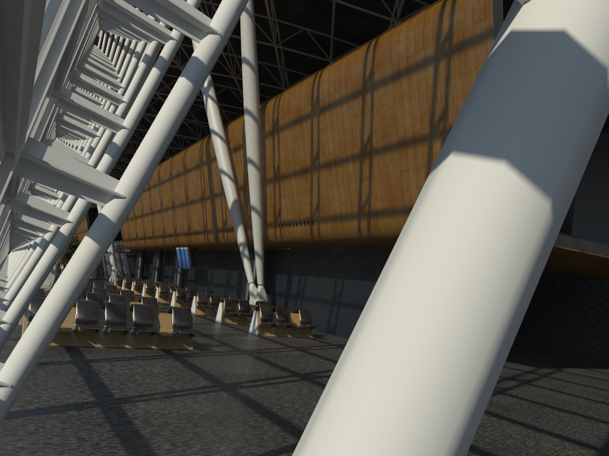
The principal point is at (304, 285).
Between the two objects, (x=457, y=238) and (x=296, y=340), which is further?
(x=296, y=340)

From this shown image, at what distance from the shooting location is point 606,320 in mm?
20994

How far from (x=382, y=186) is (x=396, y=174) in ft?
2.22

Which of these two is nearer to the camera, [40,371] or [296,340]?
[40,371]

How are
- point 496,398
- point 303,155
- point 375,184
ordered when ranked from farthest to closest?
point 303,155, point 375,184, point 496,398

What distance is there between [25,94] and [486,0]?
10.8m

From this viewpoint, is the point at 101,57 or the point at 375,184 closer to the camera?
the point at 375,184

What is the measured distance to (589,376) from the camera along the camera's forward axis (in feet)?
46.0

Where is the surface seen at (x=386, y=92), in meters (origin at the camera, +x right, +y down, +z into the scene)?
(2.03, -4.77, 13.01)

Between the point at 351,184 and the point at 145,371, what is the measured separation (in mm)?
8714

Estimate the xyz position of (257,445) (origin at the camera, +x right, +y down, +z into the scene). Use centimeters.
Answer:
(-47, 161, 523)

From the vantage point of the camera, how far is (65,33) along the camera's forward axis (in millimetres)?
2730

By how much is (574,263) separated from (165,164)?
23.7 meters

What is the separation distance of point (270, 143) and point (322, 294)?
5.84 metres

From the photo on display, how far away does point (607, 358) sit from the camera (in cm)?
2057

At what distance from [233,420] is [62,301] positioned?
3.67m

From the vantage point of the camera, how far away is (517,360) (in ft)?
53.2

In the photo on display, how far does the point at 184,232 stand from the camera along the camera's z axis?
29441 mm

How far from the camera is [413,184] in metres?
12.7

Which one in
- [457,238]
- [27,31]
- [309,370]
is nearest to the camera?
[457,238]

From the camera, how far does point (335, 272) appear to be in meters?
19.1

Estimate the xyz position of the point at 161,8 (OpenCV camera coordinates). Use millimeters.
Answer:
(-809, -1568, 2966)

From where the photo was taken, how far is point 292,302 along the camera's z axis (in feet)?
71.5
